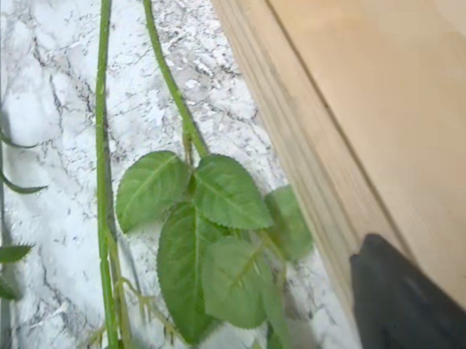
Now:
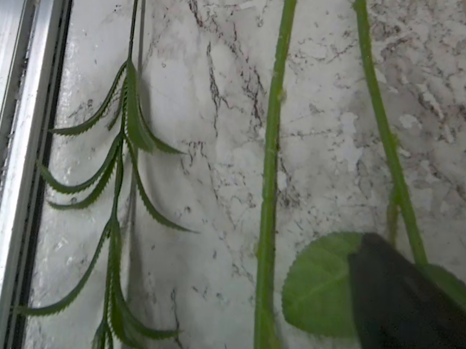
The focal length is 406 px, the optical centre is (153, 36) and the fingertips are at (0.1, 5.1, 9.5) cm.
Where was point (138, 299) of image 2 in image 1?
[11, 263]
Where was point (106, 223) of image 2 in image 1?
out of view
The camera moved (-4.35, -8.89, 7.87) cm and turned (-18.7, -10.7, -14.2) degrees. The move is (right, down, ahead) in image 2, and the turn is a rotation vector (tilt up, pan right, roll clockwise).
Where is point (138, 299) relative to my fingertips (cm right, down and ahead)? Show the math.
Match in image 1: (11, 263)
Lens distortion: small
With the camera's turn undone = (11, 263) rotated by (18.7, 10.7, 14.2) degrees = (73, 80)
Disparity in y = 80 - 299 = -219 px
Pixels from centre = 80 - 36 = 44 px
Depth = (focal length * move down - pixels from centre * move ahead) / disparity = (406 * (-8.89) - 44 * 7.87) / (-219) = (-3609.34 - 346.28) / (-219) = -3955.62 / (-219) = 18.1 cm
Right of the camera ≈ -0.6 cm
Down from the camera ≈ 11.0 cm
From the fingertips = (right, down, depth) - fingertips = (-0.6, 11.0, 18.1) - (0.1, 5.1, 9.5) = (-0.7, 5.9, 8.6) cm
Between the fingers? no
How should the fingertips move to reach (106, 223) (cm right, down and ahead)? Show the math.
Match in image 1: out of view, so can't triangulate
Depth by eye ≈ 18.6 cm
Right of the camera ≈ -2.1 cm
Down from the camera ≈ 8.0 cm
From the fingertips = (right, down, depth) - fingertips = (-2.1, 8.0, 18.6) - (0.1, 5.1, 9.5) = (-2.2, 2.9, 9.1) cm
Between the fingers? no
